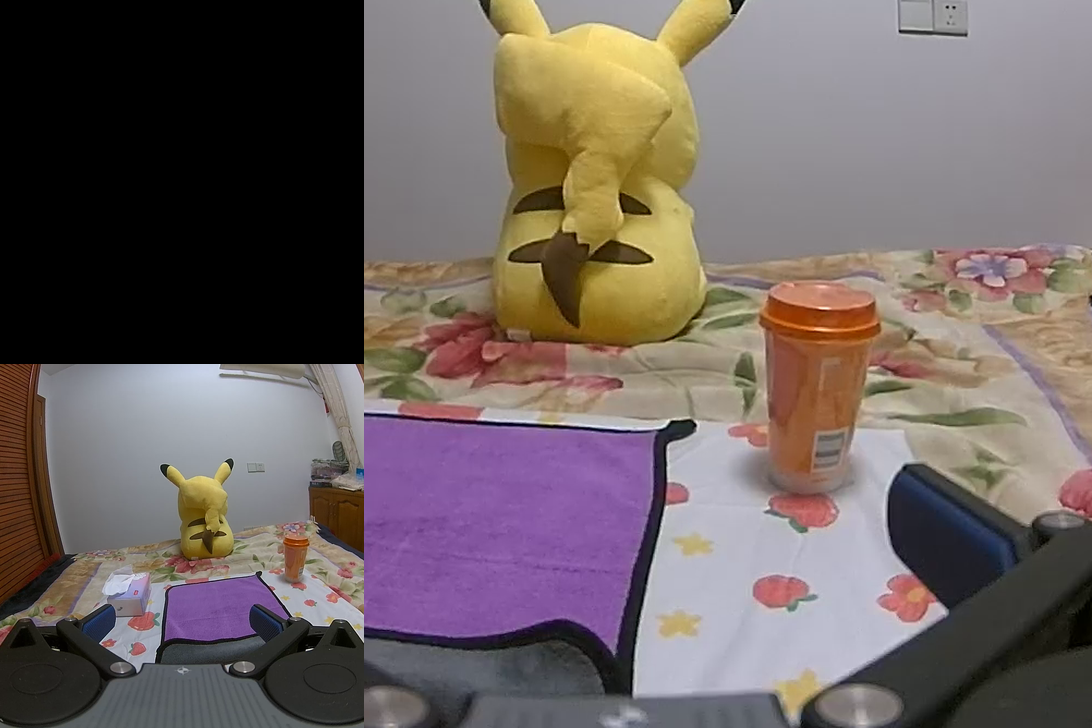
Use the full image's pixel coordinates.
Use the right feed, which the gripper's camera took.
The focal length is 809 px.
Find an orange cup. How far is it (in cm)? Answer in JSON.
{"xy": [817, 403], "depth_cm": 51.4}
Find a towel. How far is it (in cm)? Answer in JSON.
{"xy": [493, 529], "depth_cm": 48.8}
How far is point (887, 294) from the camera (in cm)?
101.4
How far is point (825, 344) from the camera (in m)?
0.499
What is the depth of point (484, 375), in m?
0.791
